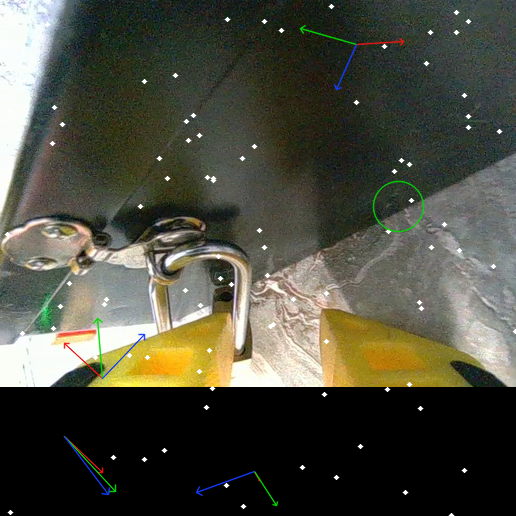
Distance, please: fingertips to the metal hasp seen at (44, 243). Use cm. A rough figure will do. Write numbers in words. six centimetres
